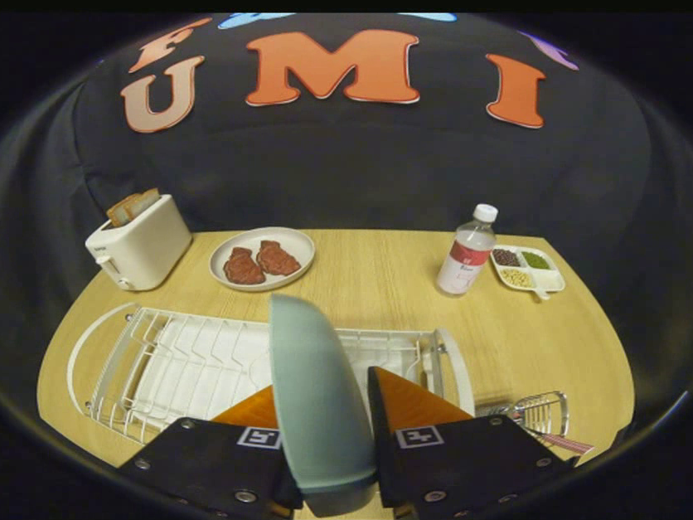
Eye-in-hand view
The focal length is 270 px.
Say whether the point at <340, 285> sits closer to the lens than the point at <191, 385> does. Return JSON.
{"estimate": false}
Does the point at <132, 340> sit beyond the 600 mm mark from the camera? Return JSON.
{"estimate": false}
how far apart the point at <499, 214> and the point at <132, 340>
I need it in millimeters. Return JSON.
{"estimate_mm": 795}
